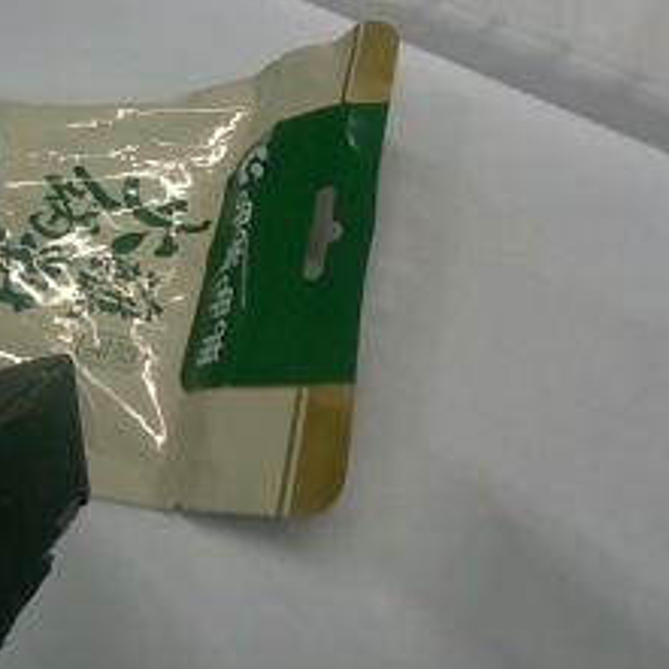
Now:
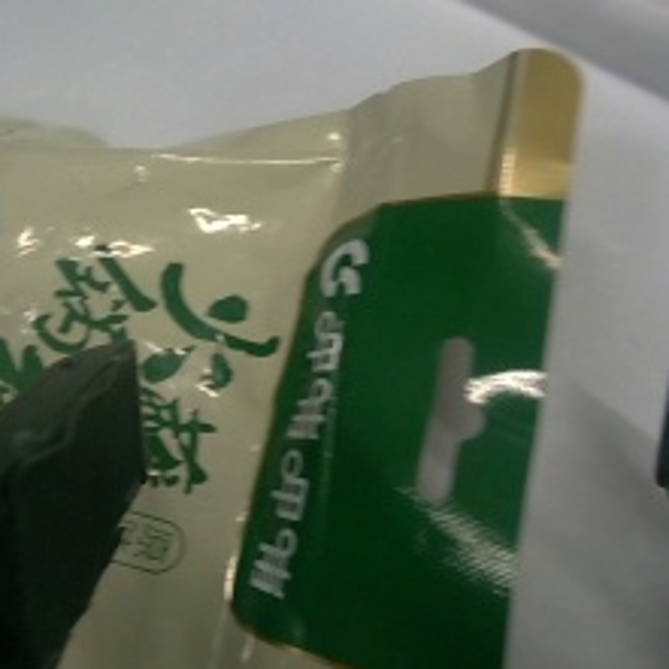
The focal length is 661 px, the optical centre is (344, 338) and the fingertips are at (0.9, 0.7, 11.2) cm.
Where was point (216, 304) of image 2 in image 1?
[164, 204]
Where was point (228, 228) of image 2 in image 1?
[173, 153]
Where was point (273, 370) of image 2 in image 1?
[207, 239]
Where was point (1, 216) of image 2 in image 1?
[0, 150]
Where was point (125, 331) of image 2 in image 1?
[98, 222]
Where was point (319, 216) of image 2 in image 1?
[237, 142]
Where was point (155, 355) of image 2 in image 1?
[123, 236]
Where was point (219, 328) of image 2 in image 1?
[166, 218]
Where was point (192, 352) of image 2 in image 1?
[147, 235]
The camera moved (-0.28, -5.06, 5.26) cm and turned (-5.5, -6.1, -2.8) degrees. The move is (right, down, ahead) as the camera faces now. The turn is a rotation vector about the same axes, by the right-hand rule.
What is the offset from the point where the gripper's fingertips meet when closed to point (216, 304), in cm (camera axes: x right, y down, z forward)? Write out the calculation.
In image 1: (164, 204)
Lens distortion: small
With the camera's turn undone = (164, 204) rotated by (5.5, 6.1, 2.8) degrees = (243, 133)
Parallax in y = 133 - 304 = -171 px
Pixels from centre = 133 - 338 = -205 px
Depth = (focal length * move down - pixels from centre * move ahead) / parallax = (661 * (-5.06) - (-205) * 5.26) / (-171) = (-3344.66 - (-1078.3)) / (-171) = -2266.36 / (-171) = 13.3 cm
Right of the camera = (x - centre x) * depth / focal length = (216 - 344) * 13.3 / 661 = -2.6 cm
Down from the camera = (y - centre y) * depth / focal length = (304 - 338) * 13.3 / 661 = -0.7 cm
Offset = (right, down, depth) - fingertips = (-2.6, -0.7, 13.3) - (0.9, 0.7, 11.2) = (-3.5, -1.4, 2.1) cm
Between the fingers? no
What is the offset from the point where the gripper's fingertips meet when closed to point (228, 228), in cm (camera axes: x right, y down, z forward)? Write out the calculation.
In image 1: (173, 153)
Lens distortion: small
With the camera's turn undone = (173, 153) rotated by (5.5, 6.1, 2.8) degrees = (253, 81)
Parallax in y = 81 - 228 = -147 px
Pixels from centre = 81 - 338 = -257 px
Depth = (focal length * move down - pixels from centre * move ahead) / parallax = (661 * (-5.06) - (-257) * 5.26) / (-147) = (-3344.66 - (-1351.82)) / (-147) = -1992.84 / (-147) = 13.6 cm
Right of the camera = (x - centre x) * depth / focal length = (228 - 344) * 13.6 / 661 = -2.4 cm
Down from the camera = (y - centre y) * depth / focal length = (228 - 338) * 13.6 / 661 = -2.3 cm
Offset = (right, down, depth) - fingertips = (-2.4, -2.3, 13.6) - (0.9, 0.7, 11.2) = (-3.3, -3.0, 2.4) cm
Between the fingers? no
